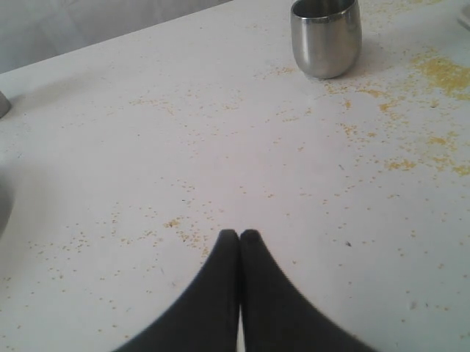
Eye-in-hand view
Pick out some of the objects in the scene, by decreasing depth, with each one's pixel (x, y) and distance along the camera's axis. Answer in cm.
1. yellow crumbs: [286, 70]; 44.4 cm
2. yellow crumbs: [375, 93]; 36.9 cm
3. yellow crumbs: [441, 72]; 36.6 cm
4. stainless steel cup: [327, 34]; 36.1 cm
5. yellow crumbs: [384, 107]; 35.1 cm
6. yellow crumbs: [349, 130]; 33.9 cm
7. yellow crumbs: [174, 223]; 30.7 cm
8. yellow crumbs: [432, 140]; 30.6 cm
9. yellow crumbs: [405, 165]; 29.4 cm
10. yellow crumbs: [463, 171]; 27.7 cm

